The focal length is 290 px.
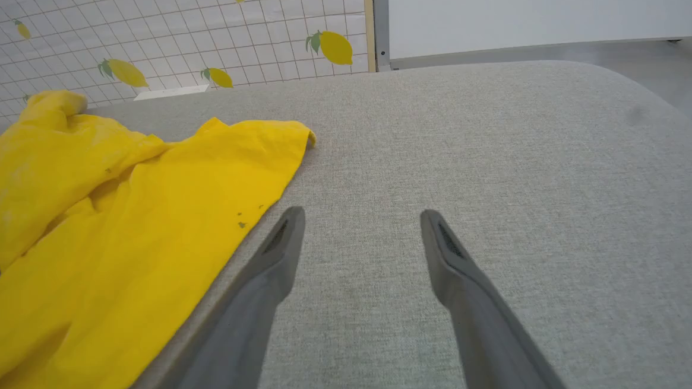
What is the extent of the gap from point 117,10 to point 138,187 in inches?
30.52

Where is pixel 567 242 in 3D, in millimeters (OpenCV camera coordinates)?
(131, 29, 168)

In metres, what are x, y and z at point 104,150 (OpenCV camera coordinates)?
(-0.174, -0.031, 0.206)

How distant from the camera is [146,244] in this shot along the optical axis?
0.569ft

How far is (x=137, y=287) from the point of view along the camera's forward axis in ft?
0.517

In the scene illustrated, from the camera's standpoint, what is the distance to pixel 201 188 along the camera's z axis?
201 millimetres

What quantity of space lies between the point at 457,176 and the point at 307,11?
665 mm

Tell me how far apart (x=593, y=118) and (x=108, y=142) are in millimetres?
393

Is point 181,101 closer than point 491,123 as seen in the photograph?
No

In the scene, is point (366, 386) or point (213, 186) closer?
point (366, 386)

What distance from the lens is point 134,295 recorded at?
0.507 feet

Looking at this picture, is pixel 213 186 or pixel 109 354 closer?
pixel 109 354

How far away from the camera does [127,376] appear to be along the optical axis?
0.434 ft

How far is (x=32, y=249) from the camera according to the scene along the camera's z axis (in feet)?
0.568

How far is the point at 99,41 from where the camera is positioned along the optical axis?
733 millimetres

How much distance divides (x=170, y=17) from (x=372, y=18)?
1.619 feet

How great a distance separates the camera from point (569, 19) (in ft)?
2.787
